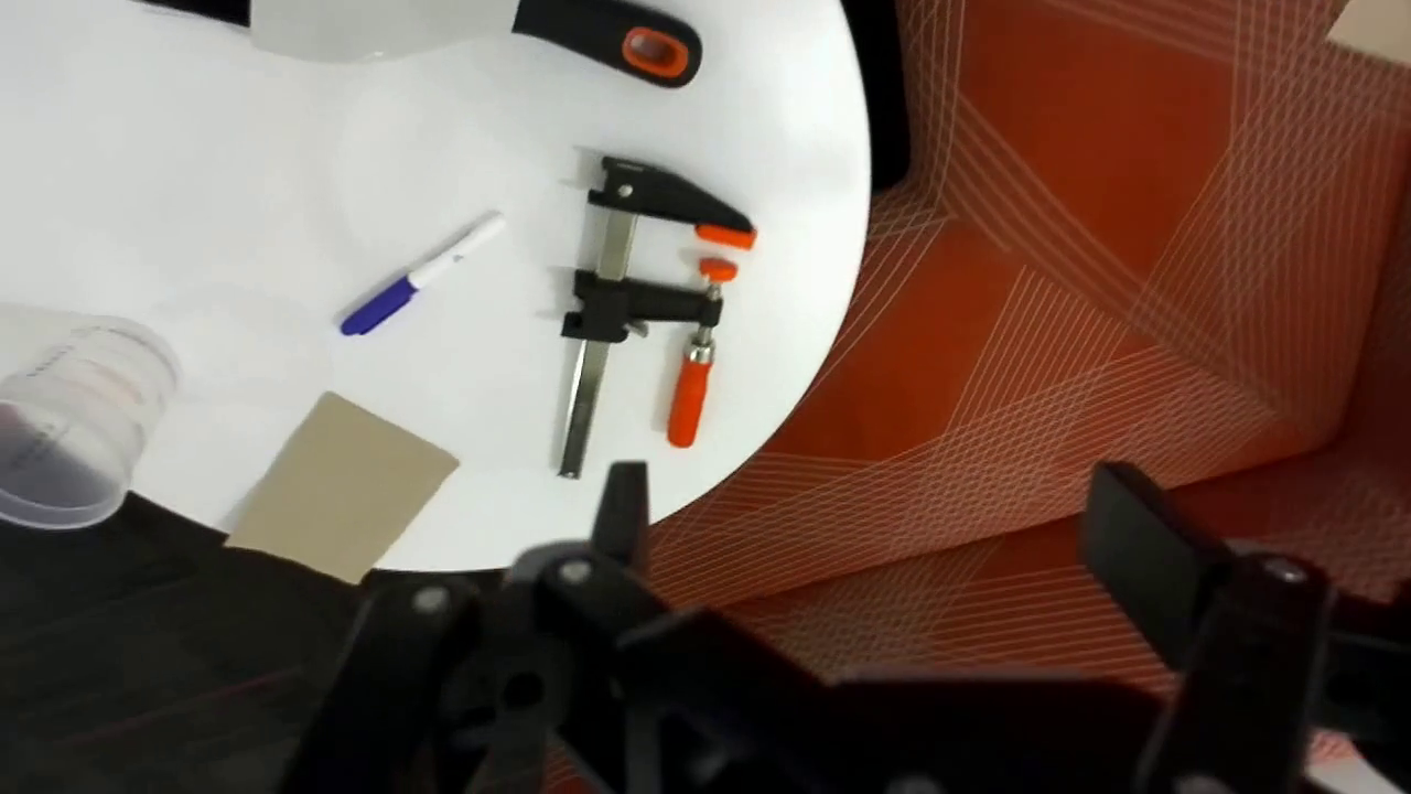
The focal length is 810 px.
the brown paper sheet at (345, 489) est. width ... 10.9 centimeters
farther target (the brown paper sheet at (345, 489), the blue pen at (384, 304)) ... the brown paper sheet
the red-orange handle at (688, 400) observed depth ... 60.1 centimeters
